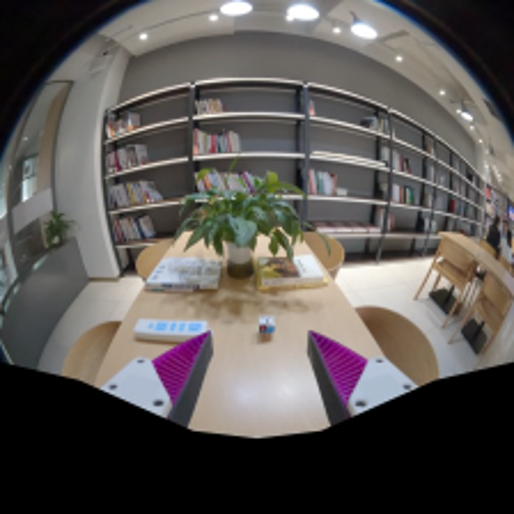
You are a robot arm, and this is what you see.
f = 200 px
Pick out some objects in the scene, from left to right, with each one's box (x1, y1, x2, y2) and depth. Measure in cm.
- book: [124, 112, 140, 131]; 139.6 cm
- white power strip: [133, 319, 209, 342]; 41.3 cm
- wooden chair: [135, 239, 172, 280]; 92.2 cm
- book: [145, 257, 223, 291]; 64.4 cm
- green potted plant: [174, 172, 314, 278]; 47.1 cm
- book: [257, 255, 326, 287]; 65.6 cm
- small puzzle cube: [259, 317, 275, 333]; 42.7 cm
- wooden chair: [303, 232, 344, 278]; 98.4 cm
- wooden chair: [356, 307, 441, 386]; 45.8 cm

